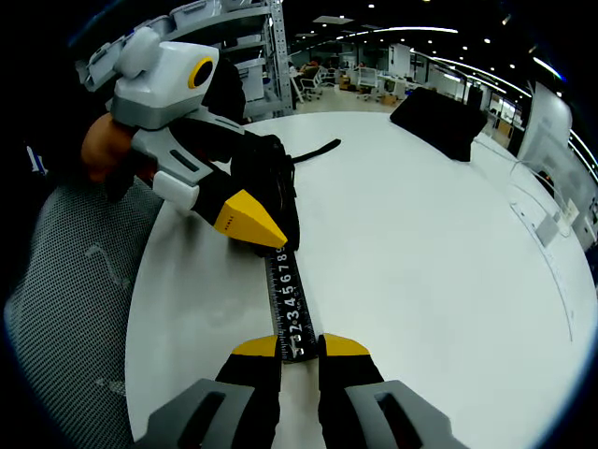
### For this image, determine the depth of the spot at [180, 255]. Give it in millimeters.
About 184 millimeters.

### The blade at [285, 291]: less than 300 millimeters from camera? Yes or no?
Yes.

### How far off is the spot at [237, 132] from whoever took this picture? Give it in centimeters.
About 17.5 centimeters.

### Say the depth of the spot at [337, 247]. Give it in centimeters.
About 17.3 centimeters.

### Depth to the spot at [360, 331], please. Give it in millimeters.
About 125 millimeters.

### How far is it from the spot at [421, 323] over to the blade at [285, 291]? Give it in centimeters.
About 10.9 centimeters.

